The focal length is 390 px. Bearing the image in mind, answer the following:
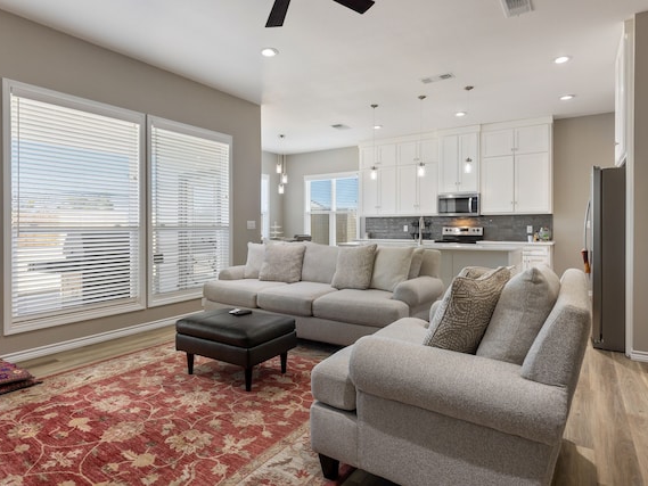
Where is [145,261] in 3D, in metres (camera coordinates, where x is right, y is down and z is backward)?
(-1.99, 0.20, -4.38)

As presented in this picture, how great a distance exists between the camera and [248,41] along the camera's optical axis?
3.77 metres

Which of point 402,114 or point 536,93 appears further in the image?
point 402,114

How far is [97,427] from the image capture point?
89.0 inches

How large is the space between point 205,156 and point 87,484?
4.06 metres

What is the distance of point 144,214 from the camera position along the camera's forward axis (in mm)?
4370

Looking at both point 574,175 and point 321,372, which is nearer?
point 321,372

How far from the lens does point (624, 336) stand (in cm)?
353

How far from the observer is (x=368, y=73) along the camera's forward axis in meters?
4.53

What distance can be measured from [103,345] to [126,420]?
6.03ft

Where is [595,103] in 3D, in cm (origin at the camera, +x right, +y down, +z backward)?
(389, -201, -558)

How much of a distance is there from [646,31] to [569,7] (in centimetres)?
74

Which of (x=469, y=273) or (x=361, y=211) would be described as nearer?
(x=469, y=273)

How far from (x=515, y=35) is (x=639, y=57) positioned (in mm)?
1016

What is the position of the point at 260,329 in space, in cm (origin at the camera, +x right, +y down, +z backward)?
(-45, 61, -277)

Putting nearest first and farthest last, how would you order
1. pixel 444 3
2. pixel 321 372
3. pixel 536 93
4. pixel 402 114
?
1. pixel 321 372
2. pixel 444 3
3. pixel 536 93
4. pixel 402 114

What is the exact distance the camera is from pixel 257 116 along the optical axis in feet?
19.1

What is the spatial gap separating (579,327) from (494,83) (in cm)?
441

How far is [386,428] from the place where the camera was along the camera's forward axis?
1.56 metres

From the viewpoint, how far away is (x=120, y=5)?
10.4 feet

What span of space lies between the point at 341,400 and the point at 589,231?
351cm

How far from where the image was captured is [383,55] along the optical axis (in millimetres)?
4055

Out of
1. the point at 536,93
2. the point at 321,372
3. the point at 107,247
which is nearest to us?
the point at 321,372
